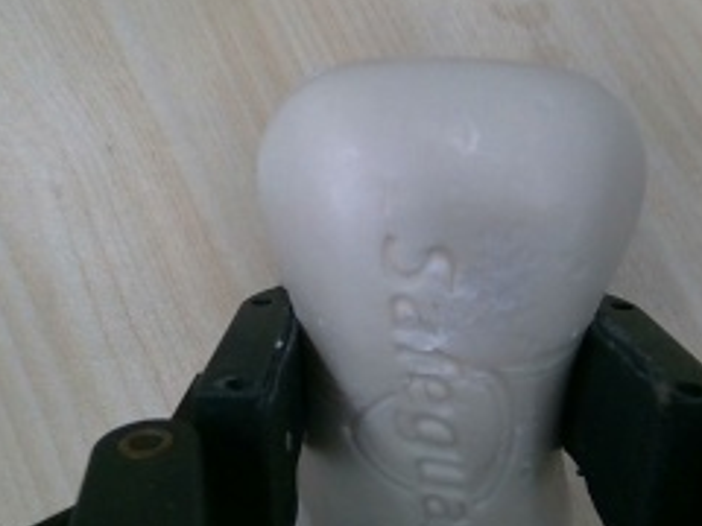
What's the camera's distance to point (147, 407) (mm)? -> From the viewpoint of this photo, point (147, 407) is 131 mm away.
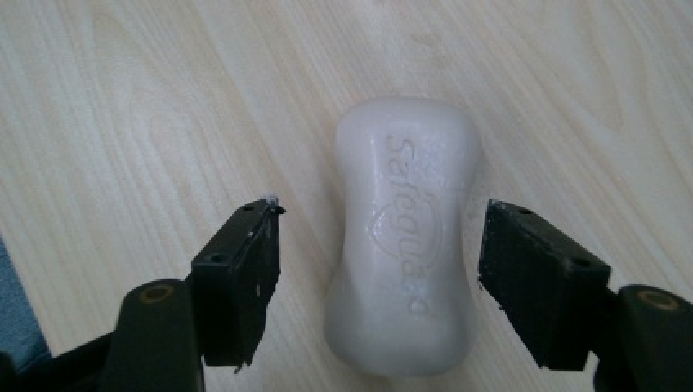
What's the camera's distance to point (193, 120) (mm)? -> From the viewpoint of this photo, point (193, 120) is 143 mm away.
